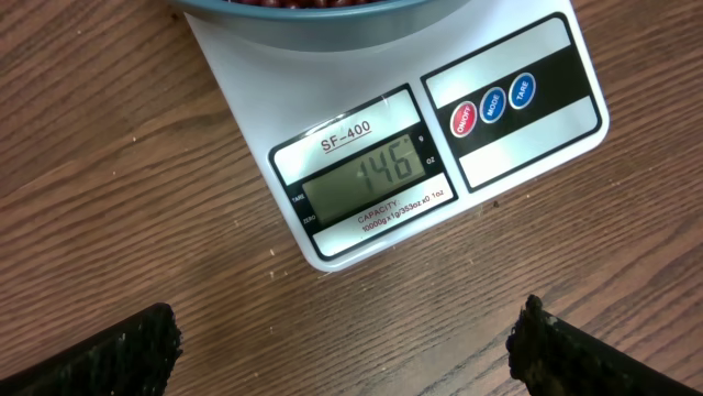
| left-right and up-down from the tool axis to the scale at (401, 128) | Right 0.9 inches / up 1.2 inches. |
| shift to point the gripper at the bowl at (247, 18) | Left 0.9 inches / up 2.9 inches. |
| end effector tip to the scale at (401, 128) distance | 3.6 inches. |
